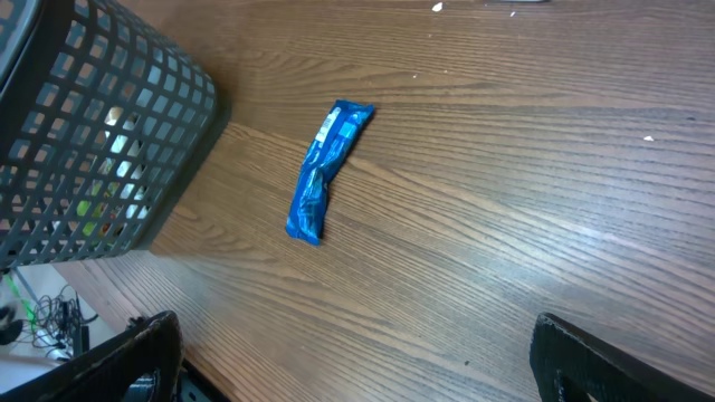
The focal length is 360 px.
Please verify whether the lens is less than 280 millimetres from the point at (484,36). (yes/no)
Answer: no
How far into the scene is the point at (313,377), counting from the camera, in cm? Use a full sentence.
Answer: Along the camera's viewing axis, the point at (313,377) is 43.9 centimetres out.
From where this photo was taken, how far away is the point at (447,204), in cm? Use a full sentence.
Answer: In this image, the depth of the point at (447,204) is roughly 39.3 centimetres.
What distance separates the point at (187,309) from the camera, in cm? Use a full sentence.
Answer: Along the camera's viewing axis, the point at (187,309) is 57.0 centimetres out.
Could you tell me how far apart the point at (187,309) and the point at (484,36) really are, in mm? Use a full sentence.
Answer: The straight-line distance between the point at (187,309) and the point at (484,36) is 569 millimetres.
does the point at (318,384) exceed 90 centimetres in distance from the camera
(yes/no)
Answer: no
